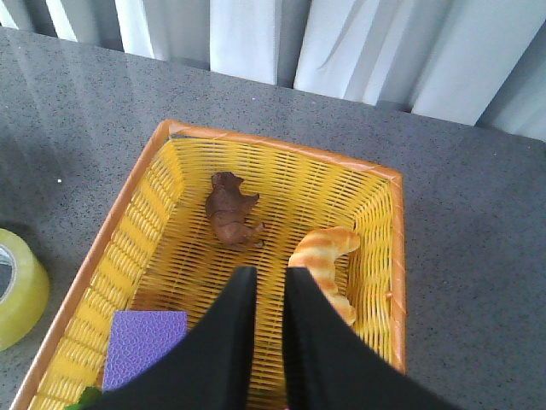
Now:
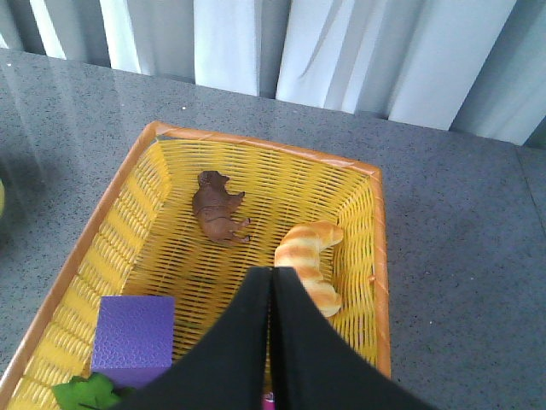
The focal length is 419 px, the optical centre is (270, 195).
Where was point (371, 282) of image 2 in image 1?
[388, 298]
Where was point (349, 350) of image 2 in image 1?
on the gripper
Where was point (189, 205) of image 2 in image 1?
[202, 206]
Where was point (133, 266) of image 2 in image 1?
[145, 270]
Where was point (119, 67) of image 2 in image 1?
[132, 52]
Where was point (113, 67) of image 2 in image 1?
[126, 51]
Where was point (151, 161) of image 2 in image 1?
[164, 161]
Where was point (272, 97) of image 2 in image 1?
[290, 86]
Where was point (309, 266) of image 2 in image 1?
[323, 277]
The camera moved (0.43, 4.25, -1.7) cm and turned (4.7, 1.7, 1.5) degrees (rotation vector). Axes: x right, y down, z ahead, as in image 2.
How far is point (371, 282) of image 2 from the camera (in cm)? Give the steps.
Same point in image 1: (388, 298)
Lens distortion: small
With the camera's turn undone = (388, 298) rotated by (-4.7, -1.7, -1.5) degrees = (380, 331)
Parallax in y = 331 − 282 = 49 px
Pixels from centre = 331 − 195 = 136 px
Depth = (focal length × move down − pixels from centre × move ahead) ÷ parallax = (419 × 4.25 − 136 × (-1.7)) ÷ 49 = (1780.75 − (-231.2)) ÷ 49 = 2011.95 ÷ 49 = 41.1 cm
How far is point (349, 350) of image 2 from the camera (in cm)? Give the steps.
Same point in image 1: it moves with the camera, so can't triangulate
Depth ≈ 7.3 cm
